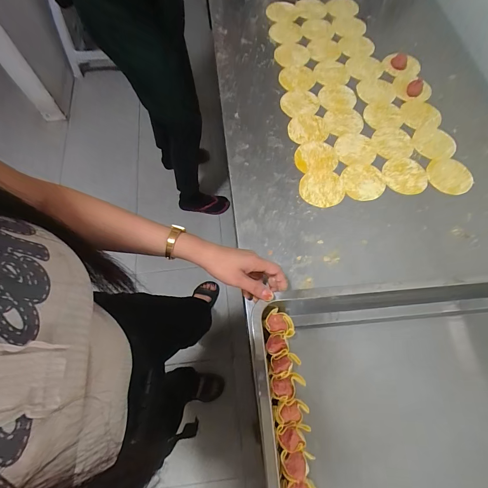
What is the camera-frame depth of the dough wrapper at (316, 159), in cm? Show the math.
Edges: (294, 157), (337, 157)
Physical span across the view: about 8.6 cm
Apparent span = 337 - 294 = 43 px
Focal length: about 300 px
Depth = focal length * physical span / apparent span = 300 * 8.6 / 43 = 60.0 cm
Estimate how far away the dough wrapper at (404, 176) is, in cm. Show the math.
Edges: (382, 177), (427, 177)
Physical span across the view: about 8.6 cm
Apparent span = 427 - 382 = 45 px
Depth = focal length * physical span / apparent span = 300 * 8.6 / 45 = 57.3 cm
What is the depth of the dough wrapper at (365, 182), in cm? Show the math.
Edges: (342, 183), (385, 183)
Physical span across the view: about 8.2 cm
Apparent span = 385 - 342 = 43 px
Depth = focal length * physical span / apparent span = 300 * 8.2 / 43 = 57.2 cm
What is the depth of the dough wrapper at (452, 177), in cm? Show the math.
Edges: (427, 176), (473, 177)
Physical span across the view: about 8.9 cm
Apparent span = sqrt((473 - 427)^2 + (177 - 176)^2) = 46 px
Depth = focal length * physical span / apparent span = 300 * 8.9 / 46 = 58.0 cm
